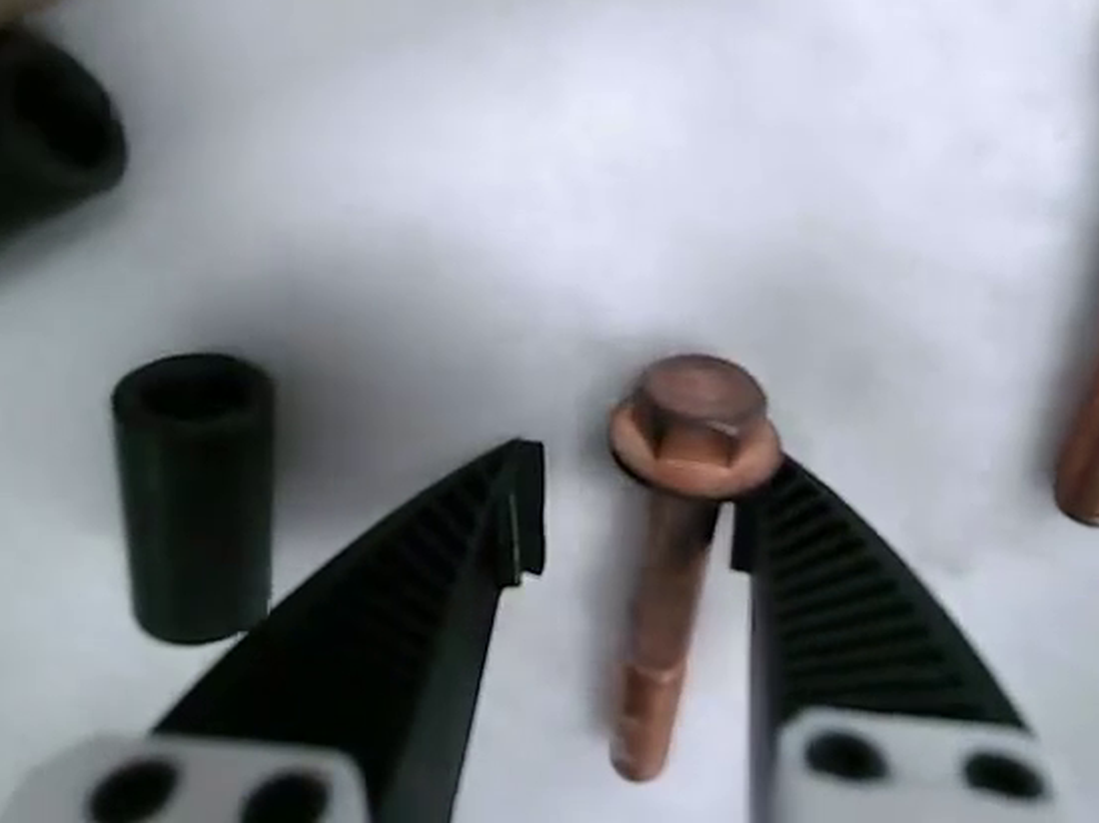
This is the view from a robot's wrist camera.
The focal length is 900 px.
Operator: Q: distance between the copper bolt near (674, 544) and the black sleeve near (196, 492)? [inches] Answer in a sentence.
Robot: The copper bolt near (674, 544) and the black sleeve near (196, 492) sit about 2.3 in from each other.
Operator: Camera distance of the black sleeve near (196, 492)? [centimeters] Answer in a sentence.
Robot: Seen from the camera, the black sleeve near (196, 492) lies at a depth of 10.7 cm.
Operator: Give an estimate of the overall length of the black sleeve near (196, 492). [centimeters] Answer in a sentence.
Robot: Lengthwise, the black sleeve near (196, 492) comes in at around 3.9 cm.
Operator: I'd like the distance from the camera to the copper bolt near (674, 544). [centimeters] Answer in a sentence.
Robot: The z-distance from the camera to the copper bolt near (674, 544) is 11.5 cm.
